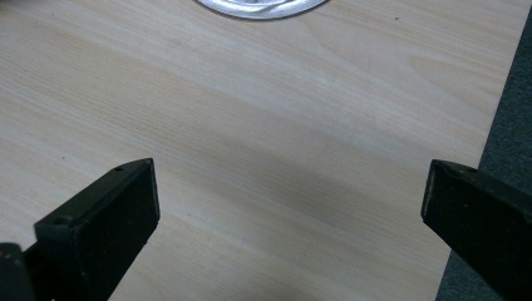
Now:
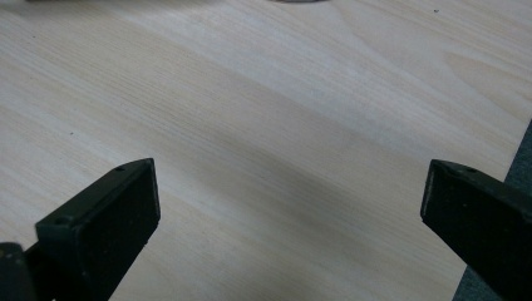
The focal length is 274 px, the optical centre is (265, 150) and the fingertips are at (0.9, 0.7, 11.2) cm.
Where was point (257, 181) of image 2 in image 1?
[241, 190]
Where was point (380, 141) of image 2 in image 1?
[355, 143]
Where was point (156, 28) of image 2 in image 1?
[138, 54]
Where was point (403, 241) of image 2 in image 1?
[385, 238]
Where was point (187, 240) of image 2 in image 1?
[177, 251]
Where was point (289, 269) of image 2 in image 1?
[276, 273]
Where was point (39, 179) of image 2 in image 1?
[34, 204]
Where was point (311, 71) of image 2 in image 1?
[284, 82]
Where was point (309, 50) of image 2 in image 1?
[281, 64]
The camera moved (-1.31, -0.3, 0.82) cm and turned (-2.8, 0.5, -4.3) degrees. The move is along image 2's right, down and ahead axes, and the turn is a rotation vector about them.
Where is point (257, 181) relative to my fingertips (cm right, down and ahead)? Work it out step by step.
In image 1: (241, 190)
Lens distortion: small
Corrected for the turn = (241, 190) rotated by (2.8, -0.5, 4.3) degrees = (236, 174)
Disparity in x = 236 − 257 = -21 px
Pixels from centre = 236 − 265 = -29 px
Depth = (focal length × move right − pixels from centre × move ahead) / disparity = (274 × (-1.31) − (-29) × 0.82) / (-21) = (-358.94 − (-23.78)) / (-21) = -335.16 / (-21) = 16.0 cm
Right of the camera = (x − centre x) × depth / focal length = (257 − 265) × 16.0 / 274 = -0.5 cm
Down from the camera = (y − centre y) × depth / focal length = (181 − 150) × 16.0 / 274 = 1.8 cm
From the fingertips = (right, down, depth) − fingertips = (-0.5, 1.8, 16.0) − (0.9, 0.7, 11.2) = (-1.4, 1.1, 4.8) cm
Would closing now pinch that exact spot? no
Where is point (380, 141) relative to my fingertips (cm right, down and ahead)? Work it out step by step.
In image 1: (355, 143)
Lens distortion: small
Corrected for the turn = (355, 143) rotated by (2.8, -0.5, 4.3) degrees = (353, 136)
Disparity in x = 353 − 380 = -27 px
Pixels from centre = 353 − 265 = 88 px
Depth = (focal length × move right − pixels from centre × move ahead) / disparity = (274 × (-1.31) − 88 × 0.82) / (-27) = (-358.94 − 72.16) / (-27) = -431.1 / (-27) = 16.0 cm
Right of the camera = (x − centre x) × depth / focal length = (380 − 265) × 16.0 / 274 = 6.7 cm
Down from the camera = (y − centre y) × depth / focal length = (141 − 150) × 16.0 / 274 = -0.5 cm
From the fingertips = (right, down, depth) − fingertips = (6.7, -0.5, 16.0) − (0.9, 0.7, 11.2) = (5.8, -1.2, 4.8) cm
Would closing now pinch that exact spot? no
